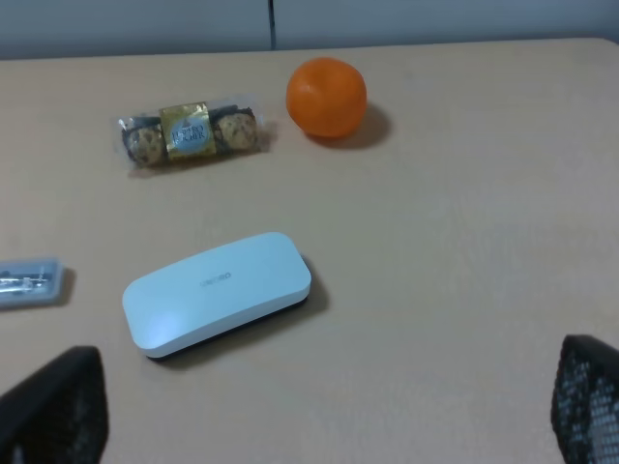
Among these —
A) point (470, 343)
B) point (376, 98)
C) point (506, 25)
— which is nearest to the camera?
point (470, 343)

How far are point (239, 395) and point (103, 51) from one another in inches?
17.95

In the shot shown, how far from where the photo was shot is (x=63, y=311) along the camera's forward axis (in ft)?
1.450

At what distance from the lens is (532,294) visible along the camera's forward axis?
44.7cm

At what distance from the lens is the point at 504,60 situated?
2.107 feet

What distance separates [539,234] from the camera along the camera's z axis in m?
0.485

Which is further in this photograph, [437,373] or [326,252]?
[326,252]

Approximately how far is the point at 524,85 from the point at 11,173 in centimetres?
50.7

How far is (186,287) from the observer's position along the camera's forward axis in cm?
41.7

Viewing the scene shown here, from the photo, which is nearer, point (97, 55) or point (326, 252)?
point (326, 252)

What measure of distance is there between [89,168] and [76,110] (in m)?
0.089

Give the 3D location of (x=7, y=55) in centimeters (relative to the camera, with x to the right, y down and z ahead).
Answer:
(-34.2, -19.9, 66.9)

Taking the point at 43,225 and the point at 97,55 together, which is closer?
the point at 43,225

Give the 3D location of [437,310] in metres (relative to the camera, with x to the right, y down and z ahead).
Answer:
(0.094, 0.058, 0.438)

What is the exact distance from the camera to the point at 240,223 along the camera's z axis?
49.7 centimetres

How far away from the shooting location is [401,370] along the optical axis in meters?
0.407

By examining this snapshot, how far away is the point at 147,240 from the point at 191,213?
0.044 meters

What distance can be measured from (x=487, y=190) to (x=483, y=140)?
0.067 m

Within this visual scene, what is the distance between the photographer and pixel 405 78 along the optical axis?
0.624 metres

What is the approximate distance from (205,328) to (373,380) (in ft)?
0.392

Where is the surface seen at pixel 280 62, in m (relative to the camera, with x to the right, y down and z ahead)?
(-0.033, -0.186, 0.646)

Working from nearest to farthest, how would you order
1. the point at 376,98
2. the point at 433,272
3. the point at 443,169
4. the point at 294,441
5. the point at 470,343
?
the point at 294,441 → the point at 470,343 → the point at 433,272 → the point at 443,169 → the point at 376,98

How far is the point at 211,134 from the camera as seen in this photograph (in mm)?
530
